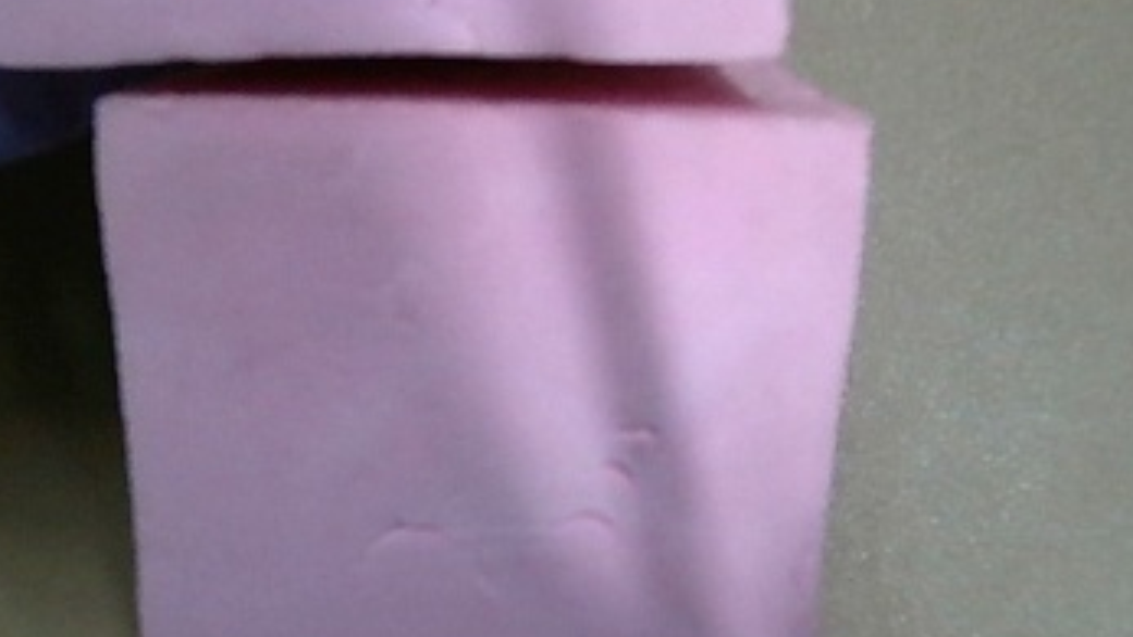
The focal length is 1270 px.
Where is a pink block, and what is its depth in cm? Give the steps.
Position in the image: (481, 341)
Edges: (128, 441), (830, 441)
Apparent size = 830 − 128 = 702 px
Real size ≈ 5.7 cm
Distance from the camera = focal length × real size / apparent size = 1270 × 5.7 / 702 = 10.3 cm
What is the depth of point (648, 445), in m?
0.10
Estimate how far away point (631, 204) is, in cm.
9.8
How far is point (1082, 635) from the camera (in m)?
0.18
